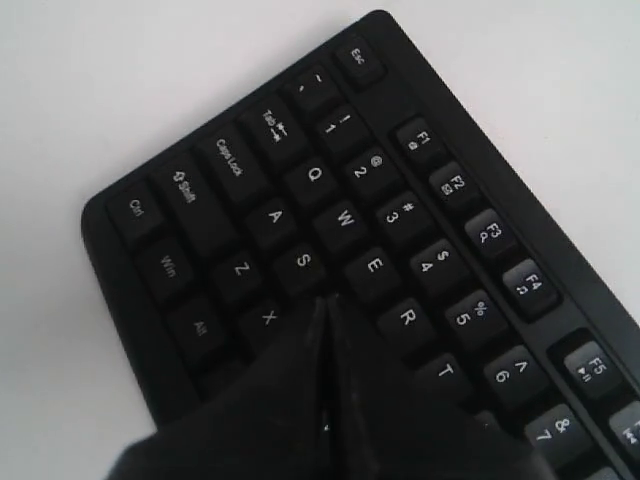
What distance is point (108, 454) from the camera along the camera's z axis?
17.3 centimetres

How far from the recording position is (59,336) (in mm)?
185

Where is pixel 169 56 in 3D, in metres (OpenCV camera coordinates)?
(-0.062, -0.068, 0.206)

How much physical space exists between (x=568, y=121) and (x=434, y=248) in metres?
0.072

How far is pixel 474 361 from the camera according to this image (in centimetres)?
14.8

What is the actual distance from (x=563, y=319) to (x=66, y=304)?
0.173m

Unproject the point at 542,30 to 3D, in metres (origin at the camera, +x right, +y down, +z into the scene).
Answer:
(0.084, -0.072, 0.187)

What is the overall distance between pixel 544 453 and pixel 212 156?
0.139 m

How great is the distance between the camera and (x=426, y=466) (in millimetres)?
51

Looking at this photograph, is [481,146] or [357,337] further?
[481,146]

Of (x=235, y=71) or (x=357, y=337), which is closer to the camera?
(x=357, y=337)

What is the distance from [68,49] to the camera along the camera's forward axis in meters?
0.213

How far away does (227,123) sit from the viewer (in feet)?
0.592

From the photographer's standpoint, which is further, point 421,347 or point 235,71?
point 235,71

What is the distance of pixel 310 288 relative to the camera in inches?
6.30

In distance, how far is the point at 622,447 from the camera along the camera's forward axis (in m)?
0.137

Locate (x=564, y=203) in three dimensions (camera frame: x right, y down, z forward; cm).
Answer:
(8.5, -0.6, 17.2)

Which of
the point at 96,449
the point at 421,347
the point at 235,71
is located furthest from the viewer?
the point at 235,71

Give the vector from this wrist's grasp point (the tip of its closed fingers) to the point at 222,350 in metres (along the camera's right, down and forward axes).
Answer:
(-0.033, 0.009, 0.041)

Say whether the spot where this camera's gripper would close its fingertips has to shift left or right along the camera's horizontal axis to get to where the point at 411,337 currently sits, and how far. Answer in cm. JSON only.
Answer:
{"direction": "right", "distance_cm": 2.7}

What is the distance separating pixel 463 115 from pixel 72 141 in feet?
0.504

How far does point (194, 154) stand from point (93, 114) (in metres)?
0.057

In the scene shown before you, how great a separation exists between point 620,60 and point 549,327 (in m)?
0.104

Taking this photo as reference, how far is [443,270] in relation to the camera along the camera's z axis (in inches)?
6.10

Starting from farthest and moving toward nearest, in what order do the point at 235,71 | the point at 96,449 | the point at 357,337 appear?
1. the point at 235,71
2. the point at 96,449
3. the point at 357,337

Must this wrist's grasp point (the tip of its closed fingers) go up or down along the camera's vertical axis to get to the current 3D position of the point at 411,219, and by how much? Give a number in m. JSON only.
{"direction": "up", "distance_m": 0.034}

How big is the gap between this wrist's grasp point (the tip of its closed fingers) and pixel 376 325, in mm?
38
